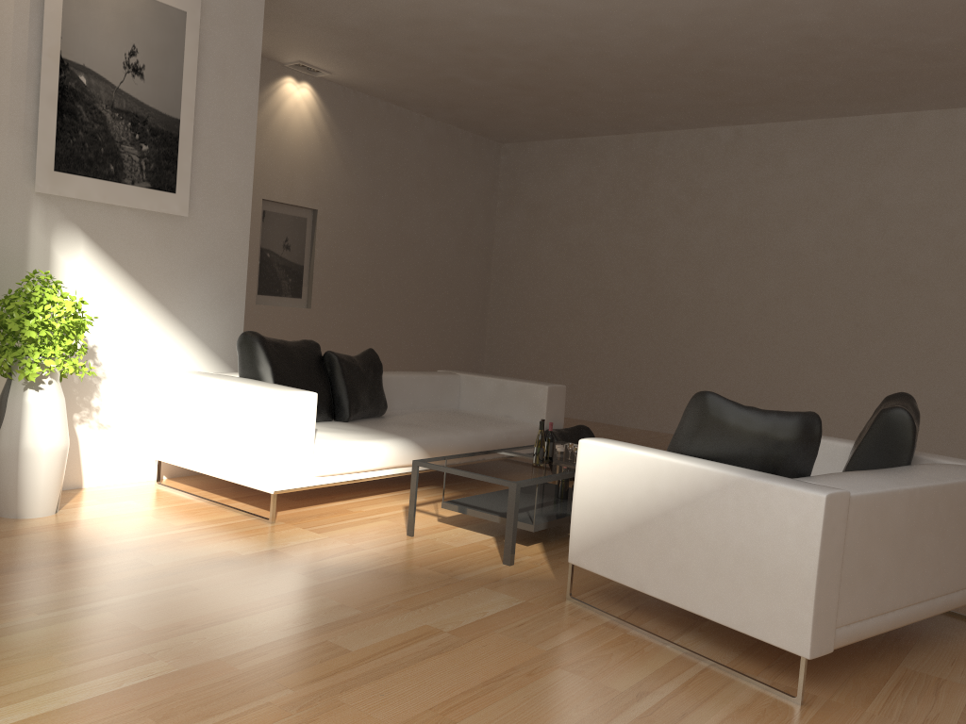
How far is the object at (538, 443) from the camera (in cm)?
482.3
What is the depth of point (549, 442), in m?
4.89
